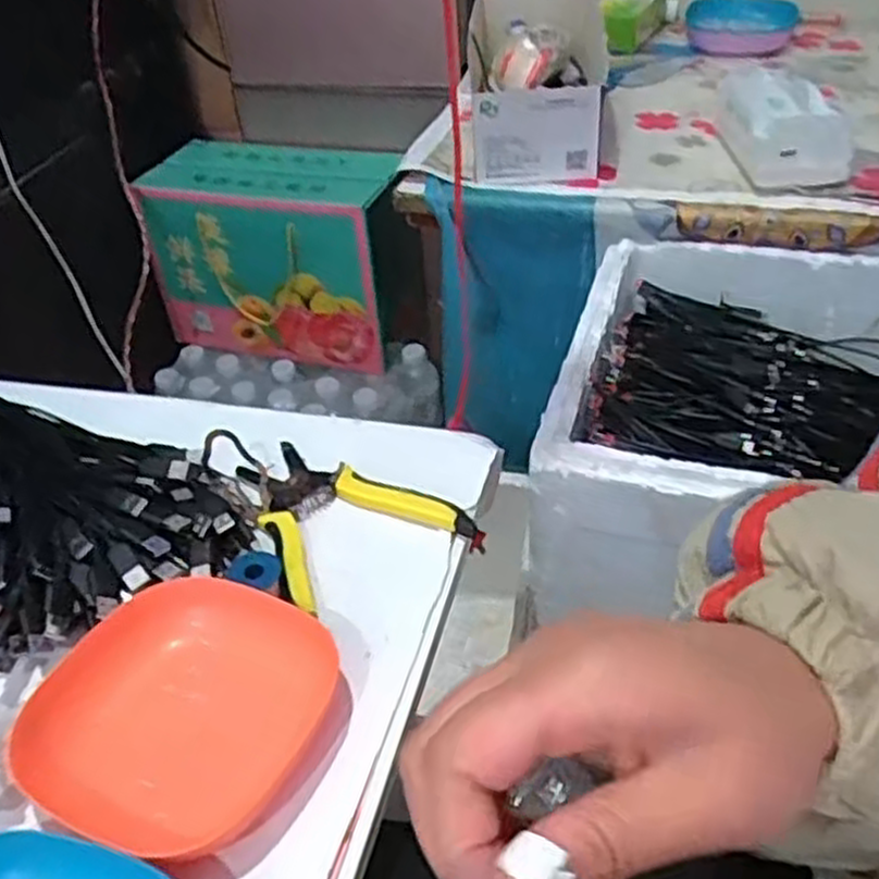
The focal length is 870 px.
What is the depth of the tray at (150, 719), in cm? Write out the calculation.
Endpoints: (267, 594), (82, 838)
Actual span ≈ 15.0 cm
Span in pixels = √((267 - 82)² + (838 - 594)²) = 306 px
Depth = focal length · actual span / span in pixels = 870 · 15.0 / 306 = 42.6 cm
